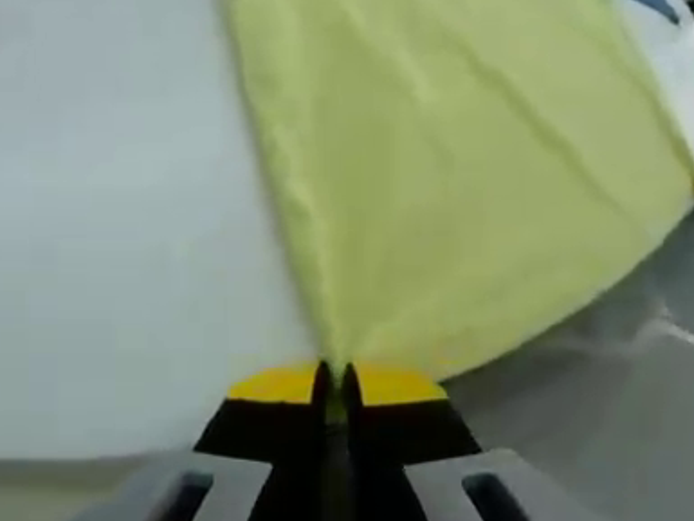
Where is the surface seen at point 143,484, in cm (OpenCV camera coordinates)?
(-3.9, 4.6, 5.8)

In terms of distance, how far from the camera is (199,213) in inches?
4.80

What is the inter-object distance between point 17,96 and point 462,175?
0.193 meters

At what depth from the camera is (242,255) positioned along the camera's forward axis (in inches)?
4.91

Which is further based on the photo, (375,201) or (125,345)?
(375,201)

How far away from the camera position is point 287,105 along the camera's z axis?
134 mm

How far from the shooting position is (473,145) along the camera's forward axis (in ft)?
0.514

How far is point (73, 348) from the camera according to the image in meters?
0.103

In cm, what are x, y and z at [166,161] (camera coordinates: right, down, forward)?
(-6.3, -3.3, 12.0)

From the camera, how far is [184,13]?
0.127 meters

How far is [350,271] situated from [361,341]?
25 mm

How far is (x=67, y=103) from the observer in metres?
0.109

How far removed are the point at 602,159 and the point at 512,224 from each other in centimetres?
9.7

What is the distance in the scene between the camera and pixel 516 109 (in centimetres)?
16.9

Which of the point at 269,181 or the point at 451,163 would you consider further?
the point at 451,163

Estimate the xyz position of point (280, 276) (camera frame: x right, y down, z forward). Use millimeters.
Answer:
(-22, 6, 128)

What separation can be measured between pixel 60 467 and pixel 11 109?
0.141 m

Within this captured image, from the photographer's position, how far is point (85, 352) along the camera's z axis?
10.5cm

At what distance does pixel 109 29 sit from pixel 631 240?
29.9cm

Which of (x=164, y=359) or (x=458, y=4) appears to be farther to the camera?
(x=458, y=4)
